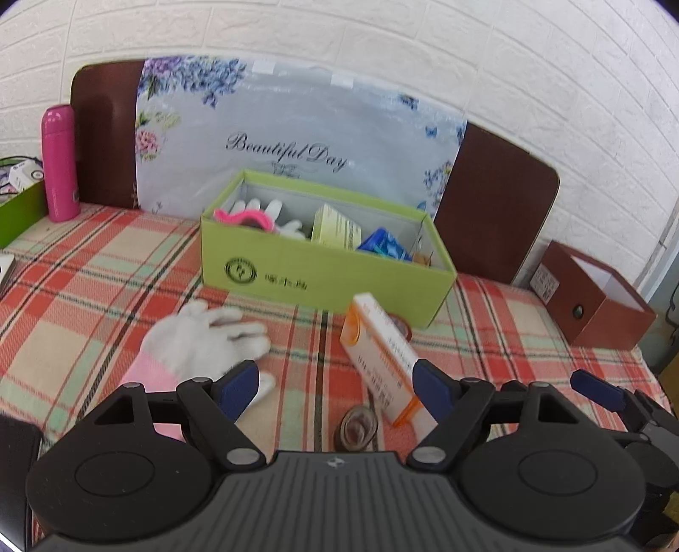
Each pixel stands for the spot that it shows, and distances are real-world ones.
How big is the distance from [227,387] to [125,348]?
8.76 inches

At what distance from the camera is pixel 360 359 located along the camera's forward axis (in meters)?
0.30

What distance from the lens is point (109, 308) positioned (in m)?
0.28

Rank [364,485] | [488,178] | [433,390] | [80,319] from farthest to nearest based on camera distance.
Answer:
1. [488,178]
2. [80,319]
3. [433,390]
4. [364,485]

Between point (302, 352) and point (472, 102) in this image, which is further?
point (472, 102)

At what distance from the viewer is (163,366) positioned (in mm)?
217

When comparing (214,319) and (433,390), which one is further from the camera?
(214,319)

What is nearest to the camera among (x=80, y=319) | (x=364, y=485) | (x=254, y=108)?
(x=364, y=485)

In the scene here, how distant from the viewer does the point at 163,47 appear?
31.5 centimetres

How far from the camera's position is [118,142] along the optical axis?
1.237ft

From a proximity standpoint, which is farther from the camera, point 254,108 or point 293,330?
point 254,108

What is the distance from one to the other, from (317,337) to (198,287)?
0.487ft

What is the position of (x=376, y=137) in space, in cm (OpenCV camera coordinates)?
(5.6, -20.7, 39.8)

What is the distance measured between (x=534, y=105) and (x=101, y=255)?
0.68m

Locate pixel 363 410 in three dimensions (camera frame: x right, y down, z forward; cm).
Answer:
(2.3, 10.4, 25.3)

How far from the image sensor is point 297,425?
0.25 metres

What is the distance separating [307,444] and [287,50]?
468mm

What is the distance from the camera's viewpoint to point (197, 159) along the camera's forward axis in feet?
1.34

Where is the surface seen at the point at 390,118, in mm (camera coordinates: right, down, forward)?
(74, -230, 382)

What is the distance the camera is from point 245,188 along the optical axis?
1.393 ft

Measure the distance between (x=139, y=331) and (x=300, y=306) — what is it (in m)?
0.18

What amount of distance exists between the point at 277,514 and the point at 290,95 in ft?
1.43

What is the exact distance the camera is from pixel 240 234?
0.30 meters
